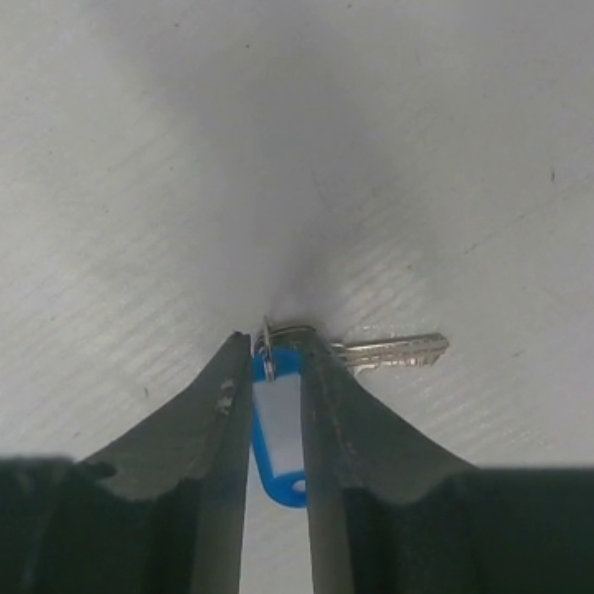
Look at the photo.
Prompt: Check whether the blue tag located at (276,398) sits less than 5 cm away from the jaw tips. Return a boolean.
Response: true

